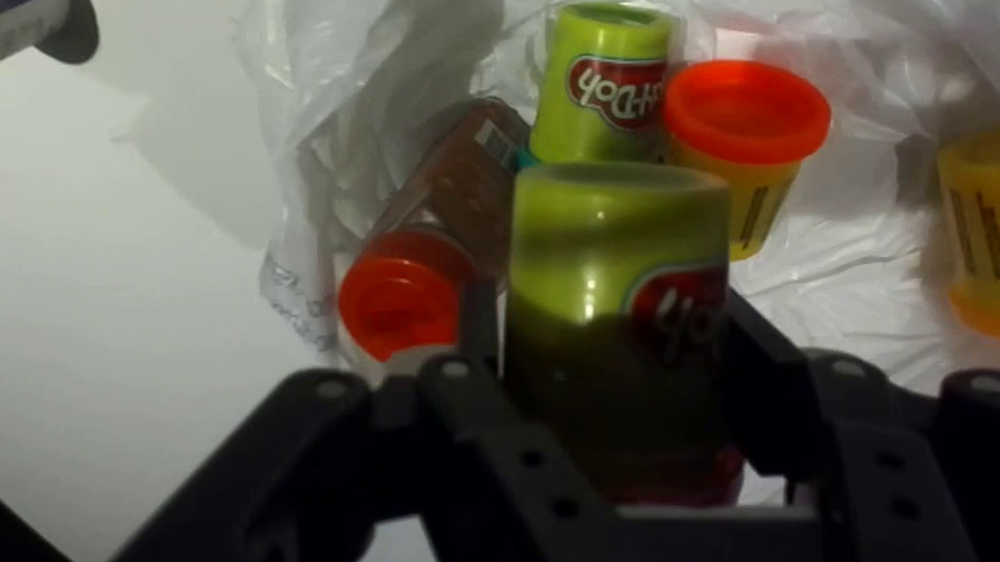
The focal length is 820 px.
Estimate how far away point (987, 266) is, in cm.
25.4
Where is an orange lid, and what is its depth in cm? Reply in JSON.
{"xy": [746, 111], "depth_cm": 25.5}
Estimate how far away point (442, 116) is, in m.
0.309
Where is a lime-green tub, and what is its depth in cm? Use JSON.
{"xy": [613, 239], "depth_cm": 13.5}
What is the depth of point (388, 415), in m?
0.122
